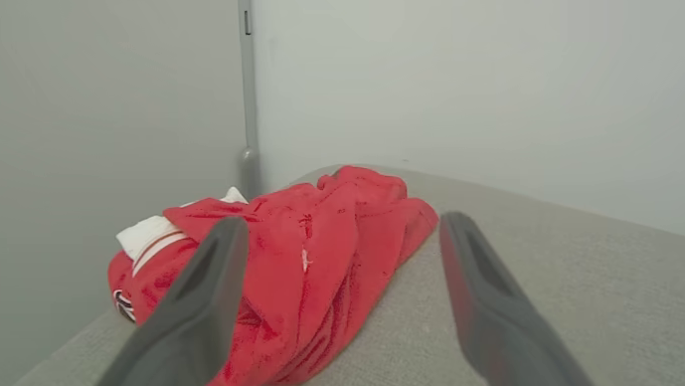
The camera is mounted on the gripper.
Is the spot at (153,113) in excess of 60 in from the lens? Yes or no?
No
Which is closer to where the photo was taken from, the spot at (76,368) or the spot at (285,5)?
The spot at (76,368)
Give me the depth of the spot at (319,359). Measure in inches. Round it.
11 in
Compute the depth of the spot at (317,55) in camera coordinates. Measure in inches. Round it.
29 in
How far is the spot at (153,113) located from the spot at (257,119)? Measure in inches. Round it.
9 in
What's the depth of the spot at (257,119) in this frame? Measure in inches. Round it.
33 in
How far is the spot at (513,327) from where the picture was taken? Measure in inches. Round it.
3 in
